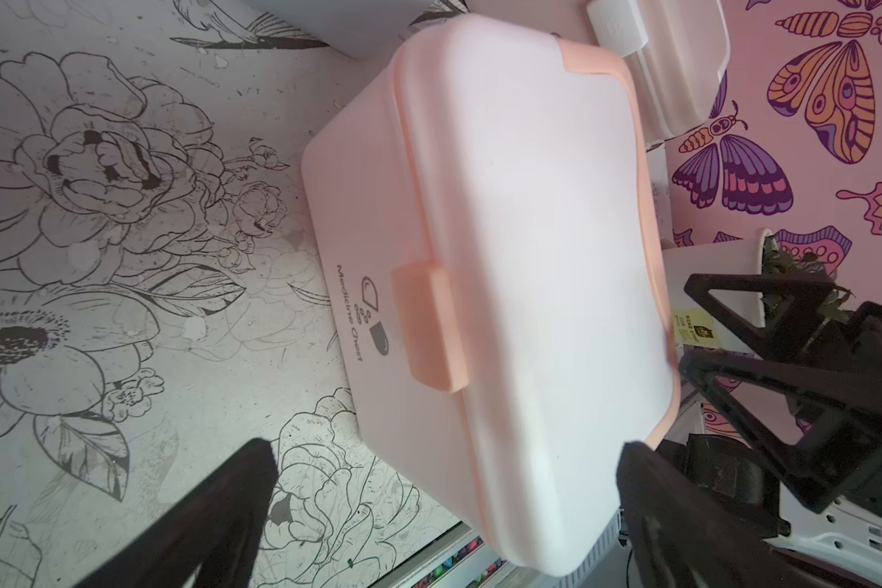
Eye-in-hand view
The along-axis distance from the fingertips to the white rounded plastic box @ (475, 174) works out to 0.06 meters.
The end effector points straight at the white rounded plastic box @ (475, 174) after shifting 0.01 meters to the right and 0.05 meters up.
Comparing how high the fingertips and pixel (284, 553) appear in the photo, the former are higher.
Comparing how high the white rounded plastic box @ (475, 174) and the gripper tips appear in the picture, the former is higher.
